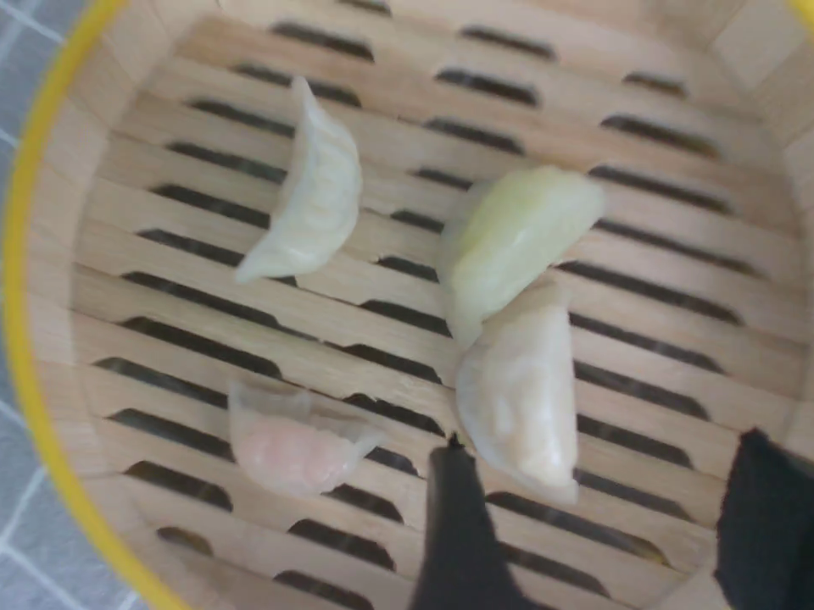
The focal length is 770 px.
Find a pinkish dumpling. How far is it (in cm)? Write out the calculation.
Position in the image: (302, 450)
Edges: (231, 434), (367, 453)
Size in the image = √((367 - 231)² + (453 - 434)²) = 137 px
Real size ≈ 3.7 cm
Distance = focal length · real size / size in the image = 770 · 3.7 / 137 = 20.8 cm
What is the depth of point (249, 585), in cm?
22.0
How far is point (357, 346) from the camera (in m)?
0.220
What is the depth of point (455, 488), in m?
0.098
